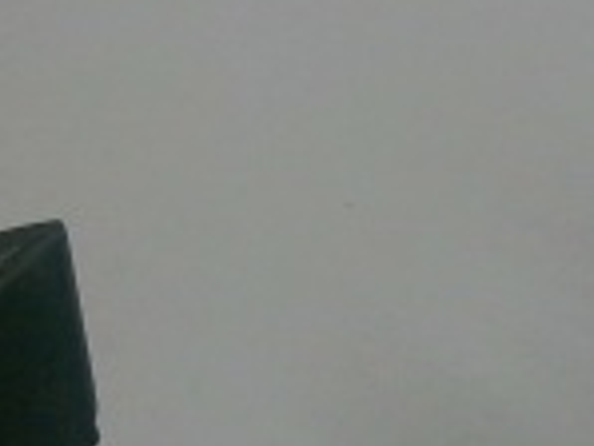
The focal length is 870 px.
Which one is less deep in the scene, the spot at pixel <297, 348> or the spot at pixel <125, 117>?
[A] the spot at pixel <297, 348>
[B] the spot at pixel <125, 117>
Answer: [A]
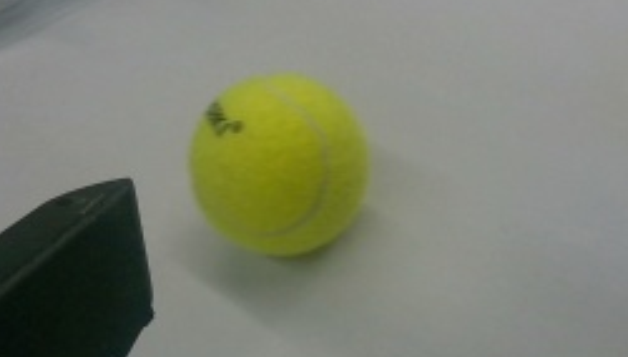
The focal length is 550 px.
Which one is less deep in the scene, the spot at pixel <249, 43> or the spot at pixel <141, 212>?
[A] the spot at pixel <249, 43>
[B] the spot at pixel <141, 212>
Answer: [B]
